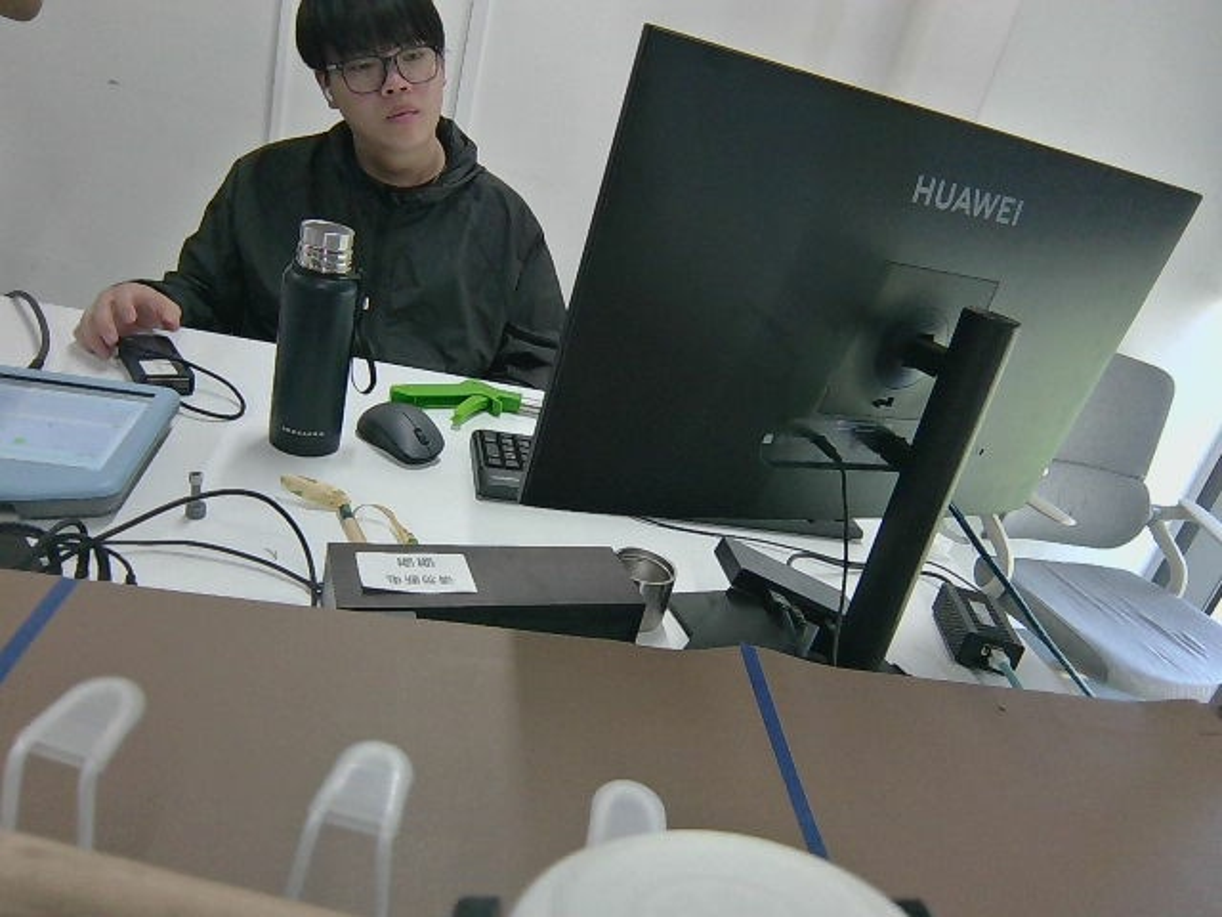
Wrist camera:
Estimate where the big black monitor is relative to the camera in 3D, returning x, y, z in inches with axes x right, y down, z forward.
(4.6, -5.9, 22.4)

The camera defines the axes x right, y down, z forward. What's the position of the mouse relative to it in inches?
(-9.1, -1.1, 36.8)

What translation vector, in inches, points from the camera to the dark flask? Axes: x right, y down, z forward.
(-10.7, -6.4, 32.3)

